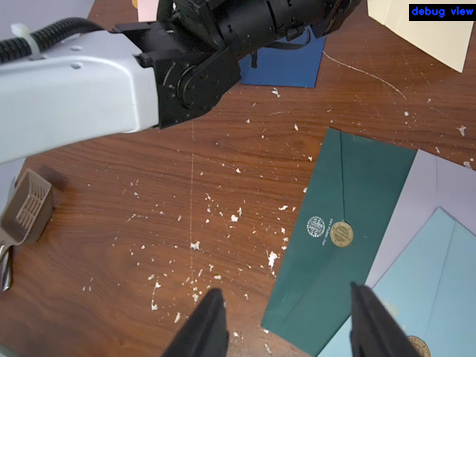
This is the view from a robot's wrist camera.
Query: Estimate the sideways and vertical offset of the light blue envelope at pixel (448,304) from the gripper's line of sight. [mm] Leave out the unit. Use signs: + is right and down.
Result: 160, 153
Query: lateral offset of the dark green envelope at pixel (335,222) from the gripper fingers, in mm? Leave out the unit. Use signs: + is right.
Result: 68
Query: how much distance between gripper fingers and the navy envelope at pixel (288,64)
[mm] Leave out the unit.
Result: 382
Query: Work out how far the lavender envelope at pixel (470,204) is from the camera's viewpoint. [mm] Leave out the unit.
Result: 287
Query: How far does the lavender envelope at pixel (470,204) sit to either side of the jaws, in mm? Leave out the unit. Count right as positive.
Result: 199
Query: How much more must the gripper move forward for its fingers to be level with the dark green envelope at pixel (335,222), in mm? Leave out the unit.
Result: 190
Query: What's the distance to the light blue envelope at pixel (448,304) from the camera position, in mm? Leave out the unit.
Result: 259
